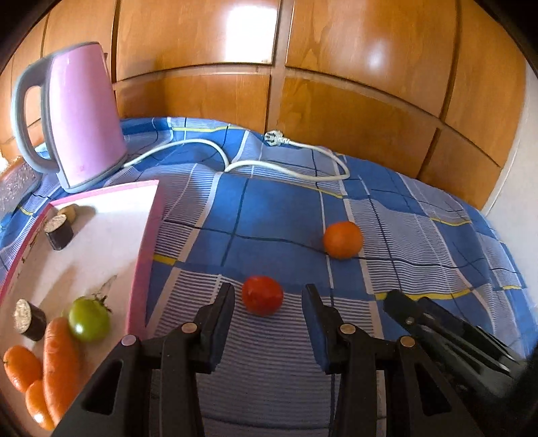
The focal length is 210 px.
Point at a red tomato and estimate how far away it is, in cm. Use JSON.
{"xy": [262, 295], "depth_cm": 13.5}
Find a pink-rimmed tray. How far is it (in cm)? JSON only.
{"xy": [148, 235], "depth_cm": 14.9}
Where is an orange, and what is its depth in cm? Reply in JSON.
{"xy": [343, 240], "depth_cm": 17.7}
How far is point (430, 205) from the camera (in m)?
0.309
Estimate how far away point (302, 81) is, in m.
0.309
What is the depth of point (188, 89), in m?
0.322
